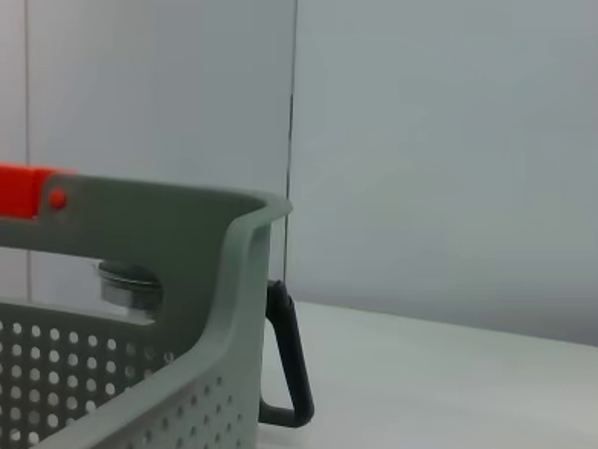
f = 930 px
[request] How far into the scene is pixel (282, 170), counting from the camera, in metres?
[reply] 0.954
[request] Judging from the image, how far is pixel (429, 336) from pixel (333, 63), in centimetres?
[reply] 28.6
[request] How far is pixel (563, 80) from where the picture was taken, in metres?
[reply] 0.859
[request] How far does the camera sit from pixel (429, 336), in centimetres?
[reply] 84.5
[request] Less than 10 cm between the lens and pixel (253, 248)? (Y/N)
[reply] N.
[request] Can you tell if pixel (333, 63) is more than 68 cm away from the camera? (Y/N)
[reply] Y.
